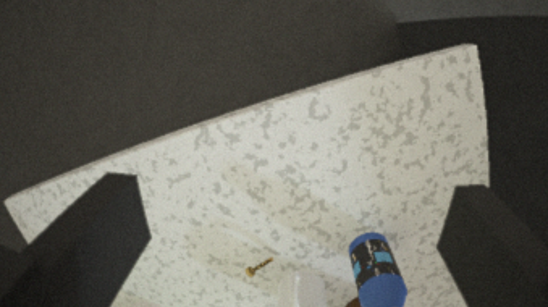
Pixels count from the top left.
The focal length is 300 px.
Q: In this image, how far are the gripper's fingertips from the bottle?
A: 258 mm.
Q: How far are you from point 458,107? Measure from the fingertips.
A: 306 mm.
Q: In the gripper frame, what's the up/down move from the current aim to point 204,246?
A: Down 218 mm.
